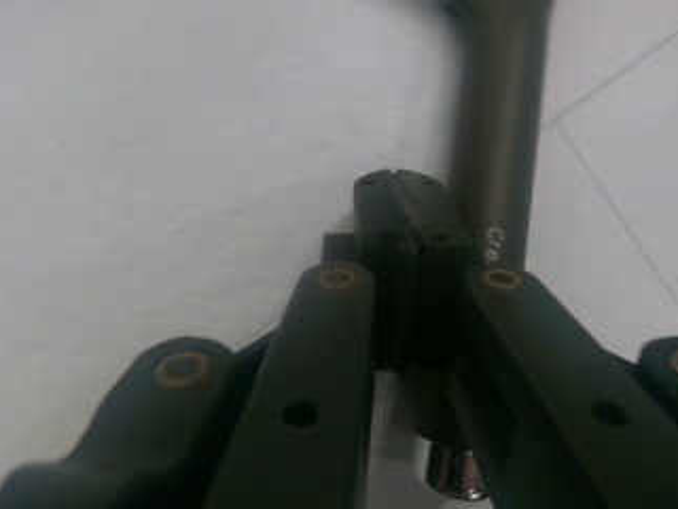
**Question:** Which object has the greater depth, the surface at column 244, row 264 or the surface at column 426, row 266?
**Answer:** the surface at column 244, row 264

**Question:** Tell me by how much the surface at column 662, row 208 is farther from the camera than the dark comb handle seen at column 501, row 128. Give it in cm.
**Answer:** about 2.1 centimetres

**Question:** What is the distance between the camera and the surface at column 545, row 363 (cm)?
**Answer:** about 6.0 centimetres

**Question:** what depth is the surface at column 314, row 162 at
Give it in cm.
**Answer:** about 10.8 centimetres

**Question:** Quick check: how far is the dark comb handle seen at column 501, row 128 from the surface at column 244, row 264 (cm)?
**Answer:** about 6.3 centimetres

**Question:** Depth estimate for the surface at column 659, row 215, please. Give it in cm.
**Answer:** about 11.5 centimetres

